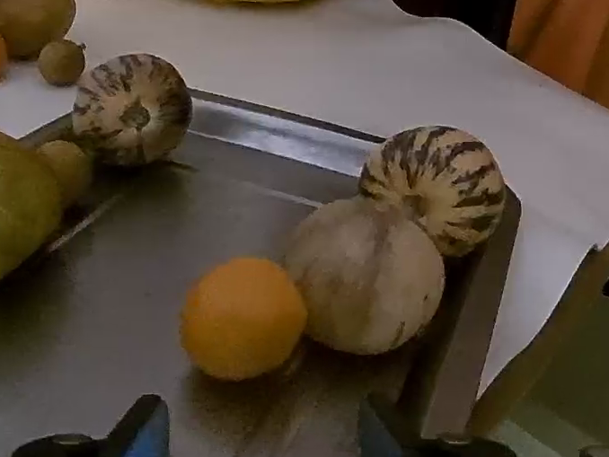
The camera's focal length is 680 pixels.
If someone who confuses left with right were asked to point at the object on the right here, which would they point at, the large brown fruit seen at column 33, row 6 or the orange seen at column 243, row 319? The large brown fruit
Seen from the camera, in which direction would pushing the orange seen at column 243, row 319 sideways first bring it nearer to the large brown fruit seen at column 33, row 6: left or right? Left
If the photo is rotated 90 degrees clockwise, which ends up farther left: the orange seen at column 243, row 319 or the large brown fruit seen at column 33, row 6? The orange
